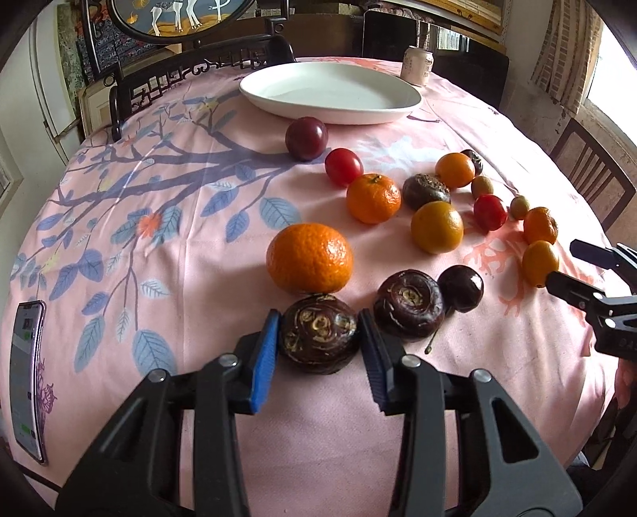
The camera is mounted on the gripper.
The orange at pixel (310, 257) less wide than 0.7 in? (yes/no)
no

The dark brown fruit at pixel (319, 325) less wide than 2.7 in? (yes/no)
yes

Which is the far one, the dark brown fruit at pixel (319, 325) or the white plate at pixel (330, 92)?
the white plate

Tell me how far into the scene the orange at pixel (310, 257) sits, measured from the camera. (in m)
approx. 0.109 m

